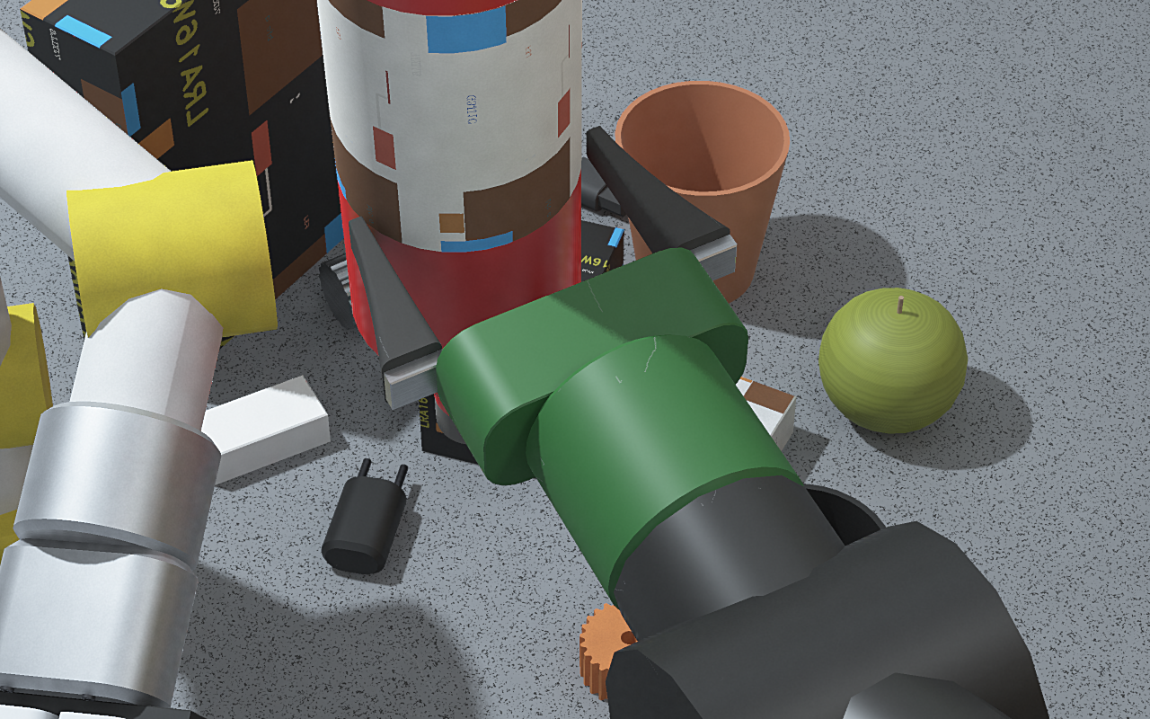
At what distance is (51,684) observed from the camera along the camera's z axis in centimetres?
91.3

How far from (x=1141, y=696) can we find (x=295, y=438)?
0.432m

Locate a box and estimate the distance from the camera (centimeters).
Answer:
[266, 427], 128.3 centimeters

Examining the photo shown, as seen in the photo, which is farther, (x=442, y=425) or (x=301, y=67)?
(x=301, y=67)

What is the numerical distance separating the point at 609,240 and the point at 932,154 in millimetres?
240

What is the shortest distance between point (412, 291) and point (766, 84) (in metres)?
0.630

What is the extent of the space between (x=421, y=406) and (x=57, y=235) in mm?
329

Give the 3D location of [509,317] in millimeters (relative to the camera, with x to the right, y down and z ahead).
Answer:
(-22, -14, 846)

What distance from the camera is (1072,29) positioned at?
1539 mm

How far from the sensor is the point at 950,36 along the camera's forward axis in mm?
1534

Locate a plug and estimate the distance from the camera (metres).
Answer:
[365,522], 1.239 metres

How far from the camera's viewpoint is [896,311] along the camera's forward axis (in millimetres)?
1274

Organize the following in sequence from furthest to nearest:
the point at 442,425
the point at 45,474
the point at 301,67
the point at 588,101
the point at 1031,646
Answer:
the point at 588,101
the point at 301,67
the point at 1031,646
the point at 442,425
the point at 45,474

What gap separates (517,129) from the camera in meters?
0.850

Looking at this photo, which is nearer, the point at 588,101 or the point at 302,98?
the point at 302,98

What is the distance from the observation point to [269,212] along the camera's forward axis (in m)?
1.333

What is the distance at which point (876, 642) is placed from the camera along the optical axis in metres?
0.743

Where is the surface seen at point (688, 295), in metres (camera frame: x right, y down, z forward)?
(0.038, -0.021, 0.851)

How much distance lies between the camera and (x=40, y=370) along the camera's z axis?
117.2 centimetres
